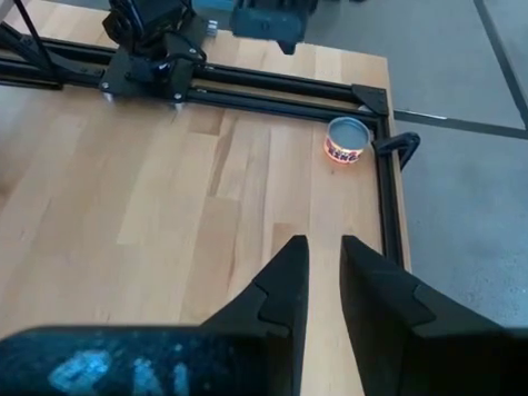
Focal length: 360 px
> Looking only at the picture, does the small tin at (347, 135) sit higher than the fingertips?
Yes.
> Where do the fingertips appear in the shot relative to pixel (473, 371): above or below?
Above.
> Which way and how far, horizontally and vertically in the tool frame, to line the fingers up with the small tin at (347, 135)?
Right: 77 mm / down: 47 mm.
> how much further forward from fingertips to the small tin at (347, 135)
439 mm.
